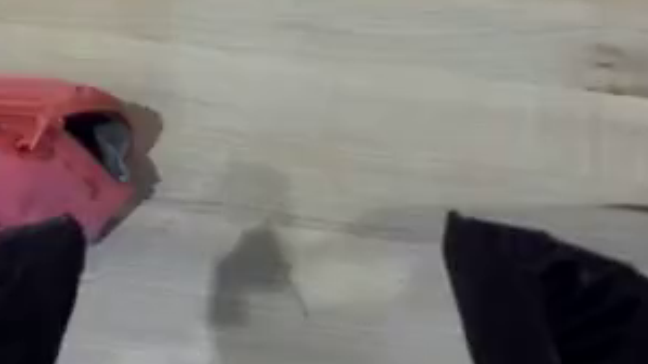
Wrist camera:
depth of the spot at pixel (x=363, y=113) (cm):
42.7
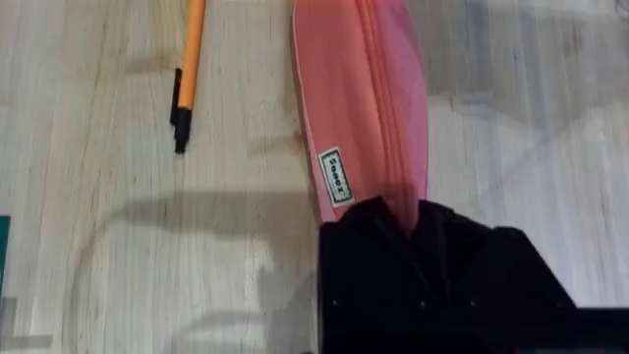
depth of the spot at pixel (x=204, y=68) (cm):
27.3
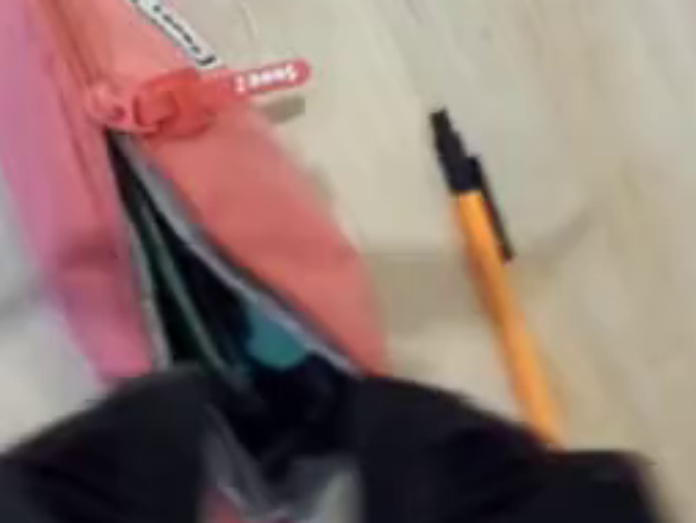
depth of the spot at pixel (x=392, y=224) (cm):
39.7
